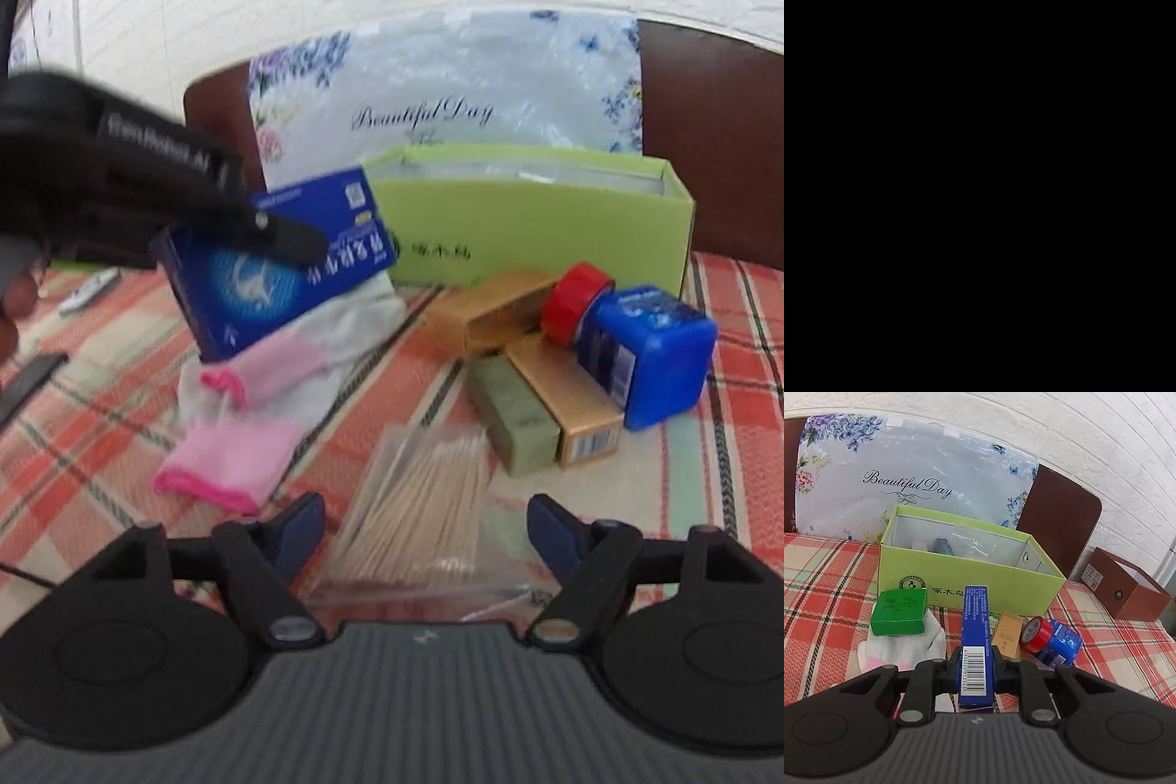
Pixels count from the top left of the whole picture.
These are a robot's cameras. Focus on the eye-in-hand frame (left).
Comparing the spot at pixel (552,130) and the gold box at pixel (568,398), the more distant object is the spot at pixel (552,130).
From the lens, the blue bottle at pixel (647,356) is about 177 mm away.
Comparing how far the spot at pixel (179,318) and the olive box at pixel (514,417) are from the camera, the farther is the spot at pixel (179,318).
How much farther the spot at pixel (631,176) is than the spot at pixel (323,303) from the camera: 150 mm.
